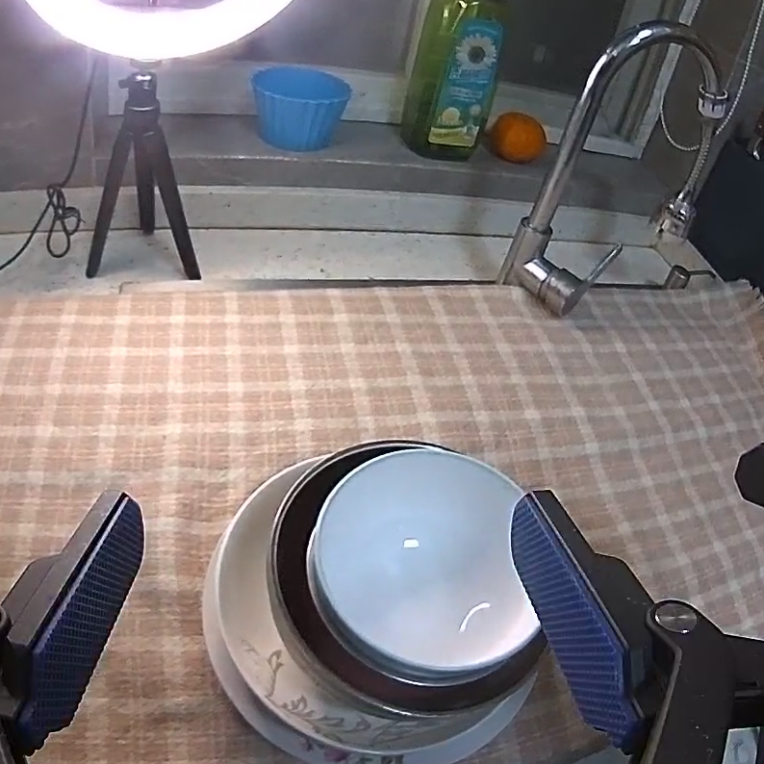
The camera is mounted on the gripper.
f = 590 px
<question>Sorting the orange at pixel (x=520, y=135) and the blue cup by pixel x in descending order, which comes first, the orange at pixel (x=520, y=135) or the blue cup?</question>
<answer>the orange</answer>
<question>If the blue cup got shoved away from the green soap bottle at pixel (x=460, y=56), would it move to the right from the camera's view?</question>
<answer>no</answer>
